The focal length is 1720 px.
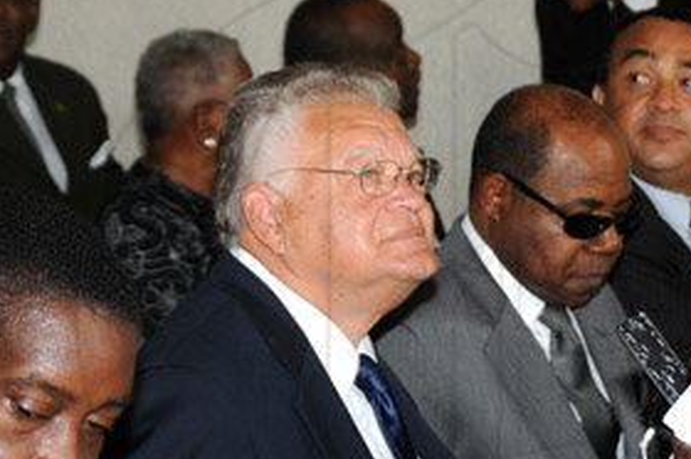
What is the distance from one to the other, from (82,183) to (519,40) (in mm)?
1351

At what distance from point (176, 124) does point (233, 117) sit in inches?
52.0

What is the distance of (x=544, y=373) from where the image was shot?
8.91 feet

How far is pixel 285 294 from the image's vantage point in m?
2.35

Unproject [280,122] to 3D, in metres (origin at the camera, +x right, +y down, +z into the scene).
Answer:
(-0.09, -0.15, 2.44)

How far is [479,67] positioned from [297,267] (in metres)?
2.88

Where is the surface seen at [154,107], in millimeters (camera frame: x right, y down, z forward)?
(-432, -276, 3916)

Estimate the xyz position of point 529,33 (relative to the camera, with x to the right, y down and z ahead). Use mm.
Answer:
(549, -586, 5110)

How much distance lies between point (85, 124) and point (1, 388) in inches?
139

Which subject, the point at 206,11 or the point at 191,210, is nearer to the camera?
the point at 191,210

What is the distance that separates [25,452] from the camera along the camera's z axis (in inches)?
67.0

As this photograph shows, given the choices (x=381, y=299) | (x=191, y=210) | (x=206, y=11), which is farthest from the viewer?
(x=206, y=11)

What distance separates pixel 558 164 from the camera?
2.85 meters

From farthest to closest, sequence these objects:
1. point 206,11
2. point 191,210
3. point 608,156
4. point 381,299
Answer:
point 206,11 > point 191,210 > point 608,156 > point 381,299

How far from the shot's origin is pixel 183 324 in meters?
2.24

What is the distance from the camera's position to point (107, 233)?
337 cm

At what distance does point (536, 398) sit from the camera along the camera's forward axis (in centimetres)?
270

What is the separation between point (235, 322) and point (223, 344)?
5 centimetres

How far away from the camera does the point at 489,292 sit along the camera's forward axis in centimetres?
277

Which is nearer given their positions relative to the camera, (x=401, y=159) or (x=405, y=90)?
(x=401, y=159)

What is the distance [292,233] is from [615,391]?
81 centimetres

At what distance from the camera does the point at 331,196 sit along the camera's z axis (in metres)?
2.37

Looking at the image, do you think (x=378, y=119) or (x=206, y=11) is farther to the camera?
(x=206, y=11)
